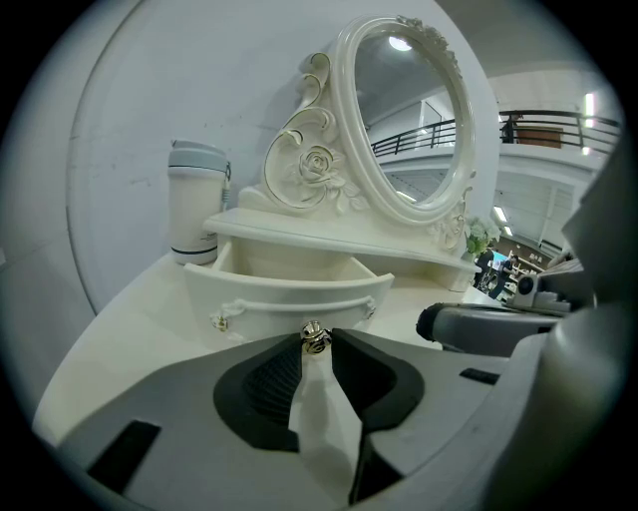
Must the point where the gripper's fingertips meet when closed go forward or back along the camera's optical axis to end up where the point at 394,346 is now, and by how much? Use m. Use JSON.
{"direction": "back", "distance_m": 0.038}

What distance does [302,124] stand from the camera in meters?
0.211

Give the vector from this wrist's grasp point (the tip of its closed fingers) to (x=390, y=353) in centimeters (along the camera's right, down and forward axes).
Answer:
(2.8, -0.3, -4.5)

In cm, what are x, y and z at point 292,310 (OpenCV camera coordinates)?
(-1.9, 4.0, 10.4)

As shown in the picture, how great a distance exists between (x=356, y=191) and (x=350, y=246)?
0.566 ft

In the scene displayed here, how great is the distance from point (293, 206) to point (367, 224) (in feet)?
0.558

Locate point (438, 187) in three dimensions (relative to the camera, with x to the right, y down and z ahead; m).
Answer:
(0.393, -0.226, 0.397)

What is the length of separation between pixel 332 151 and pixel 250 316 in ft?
0.939

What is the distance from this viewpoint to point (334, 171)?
261 mm

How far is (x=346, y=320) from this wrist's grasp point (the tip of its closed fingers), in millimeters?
17

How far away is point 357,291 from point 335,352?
50 mm

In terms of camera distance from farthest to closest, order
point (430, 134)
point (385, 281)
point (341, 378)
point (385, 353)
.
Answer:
point (430, 134)
point (385, 281)
point (341, 378)
point (385, 353)

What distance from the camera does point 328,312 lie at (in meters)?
0.113

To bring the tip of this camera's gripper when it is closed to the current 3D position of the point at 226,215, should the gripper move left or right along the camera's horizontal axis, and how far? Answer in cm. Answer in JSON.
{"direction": "left", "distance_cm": 12.3}

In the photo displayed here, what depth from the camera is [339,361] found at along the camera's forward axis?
0.094 meters

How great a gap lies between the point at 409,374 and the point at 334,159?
30.4 cm

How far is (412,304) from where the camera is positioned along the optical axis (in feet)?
0.834

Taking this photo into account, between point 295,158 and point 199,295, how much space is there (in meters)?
0.245

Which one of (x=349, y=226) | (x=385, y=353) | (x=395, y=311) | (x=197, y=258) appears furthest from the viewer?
(x=349, y=226)

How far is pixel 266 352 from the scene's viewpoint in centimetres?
7.2

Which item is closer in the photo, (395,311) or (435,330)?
(435,330)

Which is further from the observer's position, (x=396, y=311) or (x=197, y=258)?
(x=396, y=311)

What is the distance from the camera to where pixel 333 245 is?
0.162m

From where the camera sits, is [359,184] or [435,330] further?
[359,184]

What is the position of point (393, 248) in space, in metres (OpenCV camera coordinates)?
(0.109, -0.011, 0.209)

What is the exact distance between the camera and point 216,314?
0.098m

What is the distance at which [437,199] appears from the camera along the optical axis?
37.6 centimetres
